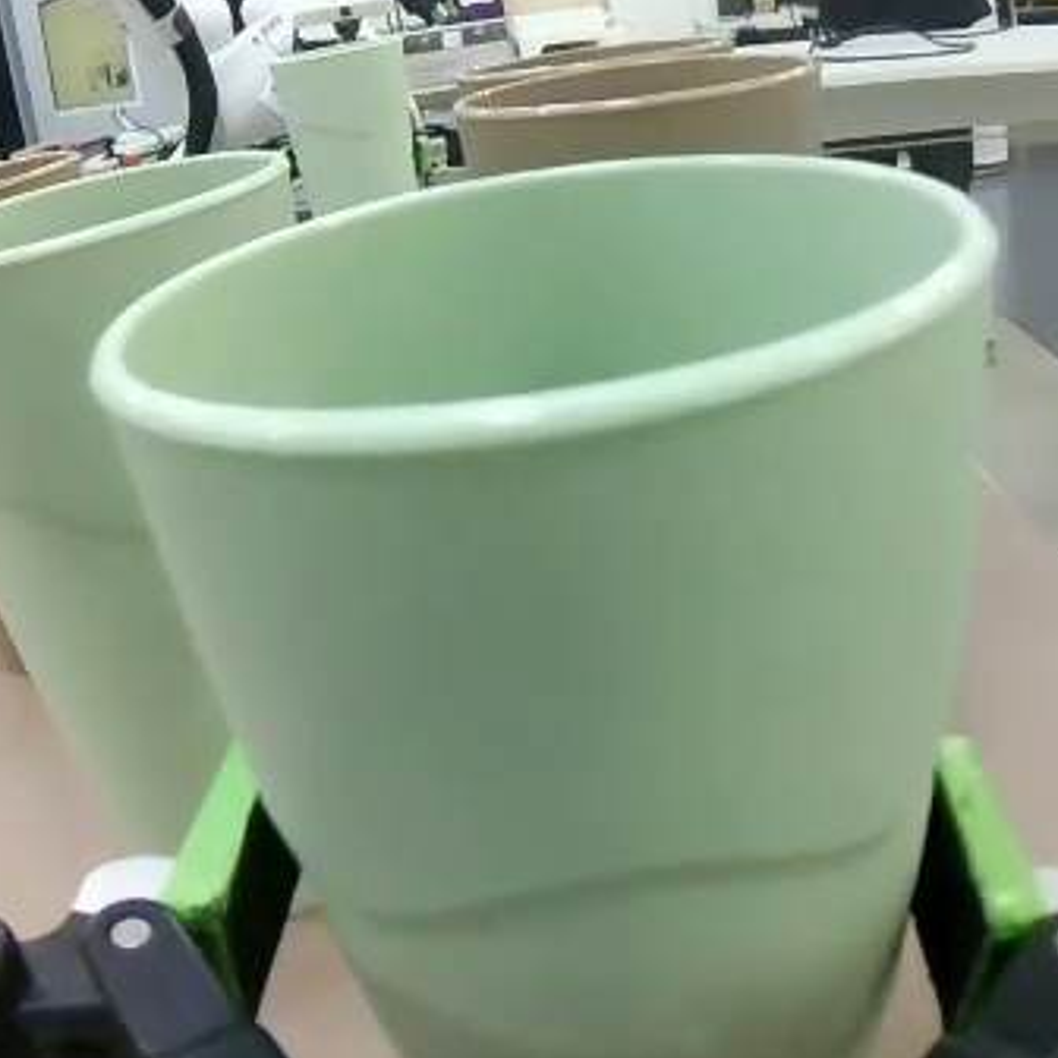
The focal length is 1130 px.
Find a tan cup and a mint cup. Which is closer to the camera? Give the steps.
Tan cup: pixel (700, 102), depth: about 22.4 cm
Mint cup: pixel (562, 480), depth: about 6.4 cm
Comparison: 6.4 < 22.4
Closer to the camera: mint cup
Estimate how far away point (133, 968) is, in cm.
8.4
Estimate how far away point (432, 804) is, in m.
0.08
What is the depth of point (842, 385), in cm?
6.7
